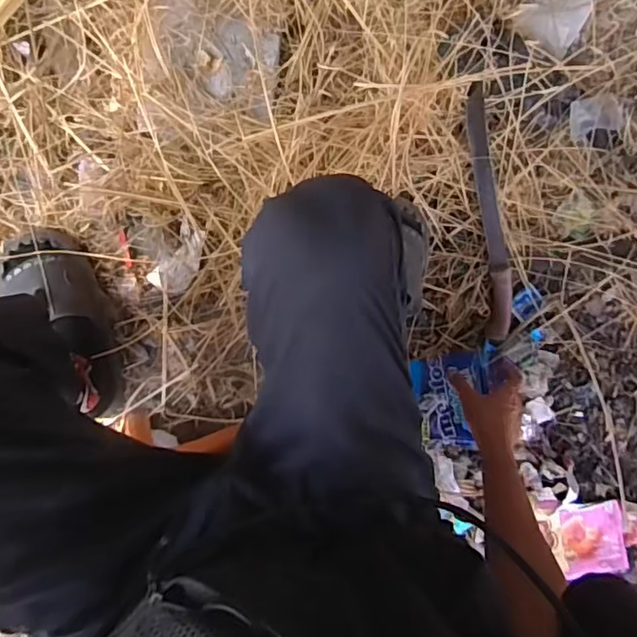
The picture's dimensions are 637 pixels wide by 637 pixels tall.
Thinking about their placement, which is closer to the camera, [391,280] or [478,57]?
[391,280]

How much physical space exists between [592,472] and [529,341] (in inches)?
9.25

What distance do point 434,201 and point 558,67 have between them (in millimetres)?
296

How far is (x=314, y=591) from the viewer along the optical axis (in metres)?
0.50

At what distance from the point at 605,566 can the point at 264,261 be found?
0.85m

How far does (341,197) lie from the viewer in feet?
1.26

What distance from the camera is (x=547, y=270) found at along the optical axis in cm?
90.6

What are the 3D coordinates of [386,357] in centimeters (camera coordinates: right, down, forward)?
(5.2, 2.6, 42.2)

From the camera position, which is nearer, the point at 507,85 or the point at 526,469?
the point at 507,85

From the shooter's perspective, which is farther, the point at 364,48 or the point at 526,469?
the point at 526,469

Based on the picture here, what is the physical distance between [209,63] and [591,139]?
0.64 metres

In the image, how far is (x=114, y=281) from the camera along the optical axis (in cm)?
82.6

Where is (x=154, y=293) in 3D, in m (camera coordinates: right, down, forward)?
(-0.249, -0.045, 0.823)

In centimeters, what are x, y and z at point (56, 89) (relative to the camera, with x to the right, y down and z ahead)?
(-38.8, -34.3, 75.8)

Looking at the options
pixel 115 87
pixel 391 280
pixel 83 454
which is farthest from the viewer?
pixel 115 87

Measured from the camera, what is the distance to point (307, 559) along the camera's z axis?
505mm

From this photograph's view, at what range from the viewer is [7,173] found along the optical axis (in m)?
0.76

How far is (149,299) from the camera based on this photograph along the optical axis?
0.83 metres

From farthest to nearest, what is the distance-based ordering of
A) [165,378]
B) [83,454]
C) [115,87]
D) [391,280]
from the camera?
[165,378] > [115,87] > [83,454] > [391,280]

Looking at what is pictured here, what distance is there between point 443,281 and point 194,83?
0.50m

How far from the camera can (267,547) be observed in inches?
20.27

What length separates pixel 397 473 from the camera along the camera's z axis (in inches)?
19.95

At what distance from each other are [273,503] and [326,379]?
16.5cm
